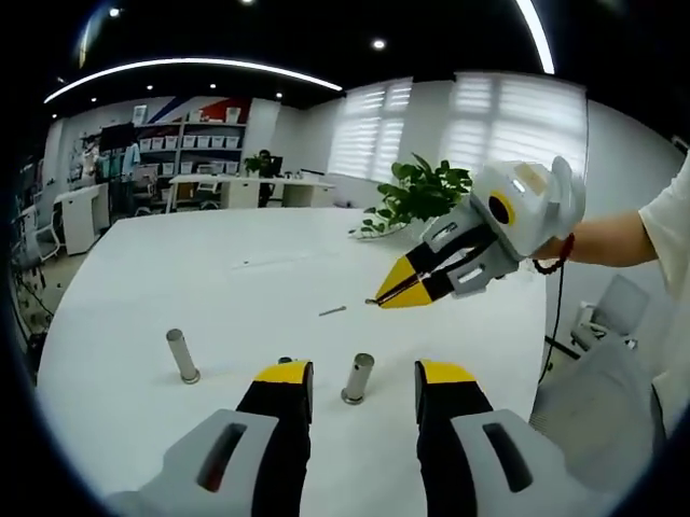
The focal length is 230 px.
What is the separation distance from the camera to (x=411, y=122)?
105.94 inches

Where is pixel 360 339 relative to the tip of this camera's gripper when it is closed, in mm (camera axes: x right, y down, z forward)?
(-4, 55, 205)

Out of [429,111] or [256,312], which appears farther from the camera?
[429,111]

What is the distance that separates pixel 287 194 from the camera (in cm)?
373.4

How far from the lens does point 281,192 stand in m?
4.211

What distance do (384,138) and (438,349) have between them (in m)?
3.450

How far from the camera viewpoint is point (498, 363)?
11.99 inches

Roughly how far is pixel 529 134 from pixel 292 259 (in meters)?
2.601

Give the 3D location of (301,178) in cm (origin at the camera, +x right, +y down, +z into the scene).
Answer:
(-102.4, -145.5, 365.1)

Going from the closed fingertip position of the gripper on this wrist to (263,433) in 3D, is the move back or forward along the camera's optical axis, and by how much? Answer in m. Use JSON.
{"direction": "back", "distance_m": 0.066}

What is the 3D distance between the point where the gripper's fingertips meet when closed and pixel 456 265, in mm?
121

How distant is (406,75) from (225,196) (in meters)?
3.260

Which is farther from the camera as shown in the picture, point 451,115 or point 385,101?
point 385,101

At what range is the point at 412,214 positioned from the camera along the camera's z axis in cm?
80.6

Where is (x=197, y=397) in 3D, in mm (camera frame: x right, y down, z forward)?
(-171, 142, 161)

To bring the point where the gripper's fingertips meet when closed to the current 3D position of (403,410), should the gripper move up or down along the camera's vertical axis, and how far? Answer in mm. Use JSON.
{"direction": "down", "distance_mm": 109}

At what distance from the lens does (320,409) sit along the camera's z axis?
19.9 centimetres

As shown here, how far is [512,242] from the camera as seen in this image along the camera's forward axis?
14.4cm

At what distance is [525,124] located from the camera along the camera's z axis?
5.306ft

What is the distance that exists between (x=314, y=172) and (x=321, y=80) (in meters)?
1.803

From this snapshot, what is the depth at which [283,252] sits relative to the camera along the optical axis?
563 millimetres

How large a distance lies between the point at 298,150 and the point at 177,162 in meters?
2.976

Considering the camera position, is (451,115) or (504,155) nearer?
(504,155)

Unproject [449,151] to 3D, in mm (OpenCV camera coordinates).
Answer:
(1062, -1339, 2362)

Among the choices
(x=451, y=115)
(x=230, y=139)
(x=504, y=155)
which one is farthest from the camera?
(x=230, y=139)

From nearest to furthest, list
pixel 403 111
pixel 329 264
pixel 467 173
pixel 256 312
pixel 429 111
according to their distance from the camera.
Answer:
1. pixel 256 312
2. pixel 329 264
3. pixel 467 173
4. pixel 429 111
5. pixel 403 111

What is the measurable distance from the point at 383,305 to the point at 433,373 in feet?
0.381
